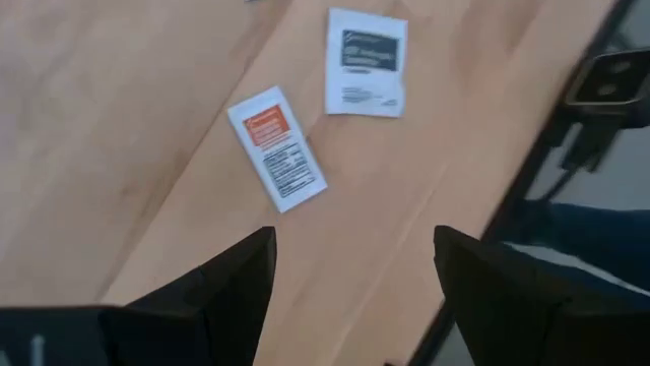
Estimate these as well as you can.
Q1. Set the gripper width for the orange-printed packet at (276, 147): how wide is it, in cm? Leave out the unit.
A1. 3.2

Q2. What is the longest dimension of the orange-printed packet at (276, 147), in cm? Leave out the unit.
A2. 6.4

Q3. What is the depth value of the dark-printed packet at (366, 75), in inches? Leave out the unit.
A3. 7.6

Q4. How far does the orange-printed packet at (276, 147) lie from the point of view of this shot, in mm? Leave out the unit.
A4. 182

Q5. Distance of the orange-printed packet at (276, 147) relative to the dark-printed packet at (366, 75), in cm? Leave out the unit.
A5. 6.7

